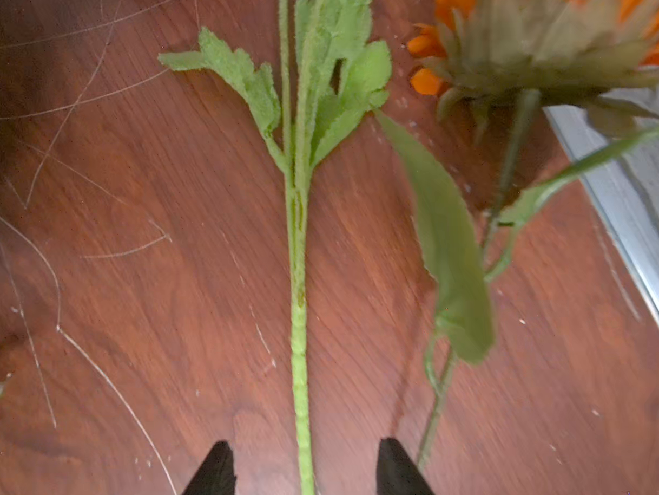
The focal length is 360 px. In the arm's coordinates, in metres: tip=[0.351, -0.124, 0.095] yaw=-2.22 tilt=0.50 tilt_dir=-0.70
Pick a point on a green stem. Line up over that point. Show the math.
Green stem: at (300, 329)
Where the gripper would land: (308, 373)
Gap right in the image ~ -0.004 m
Gap up in the image ~ 0.021 m
Image right, in the arm's axes = (cos(yaw), sin(yaw)) = (cos(-2.22), sin(-2.22)) = (-0.605, -0.797)
Image up, in the arm's axes = (-sin(yaw), cos(yaw)) = (0.797, -0.605)
Move = gap right * image right + gap up * image up = -0.004 * (-0.605, -0.797) + 0.021 * (0.797, -0.605) = (0.019, -0.010) m
Goal = tip + move = (0.351, -0.124) + (0.019, -0.010) = (0.370, -0.134) m
Length of the move = sqrt(0.019**2 + (-0.010)**2) = 0.021 m
Lined up before the move (within 0.02 m)? 0.021 >= 0.02, so no
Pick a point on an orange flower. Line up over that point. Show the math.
Orange flower: at (594, 20)
Where the gripper would land: (308, 373)
Gap right in the image ~ 0.086 m
Gap up in the image ~ 0.119 m
Image right, in the arm's axes = (cos(yaw), sin(yaw)) = (cos(-2.22), sin(-2.22)) = (-0.605, -0.797)
Image up, in the arm's axes = (-sin(yaw), cos(yaw)) = (0.797, -0.605)
Move = gap right * image right + gap up * image up = 0.086 * (-0.605, -0.797) + 0.119 * (0.797, -0.605) = (0.043, -0.141) m
Goal = tip + move = (0.351, -0.124) + (0.043, -0.141) = (0.394, -0.265) m
Length of the move = sqrt(0.043**2 + (-0.141)**2) = 0.147 m
Lined up before the move (within 0.02 m)? 0.147 >= 0.02, so no
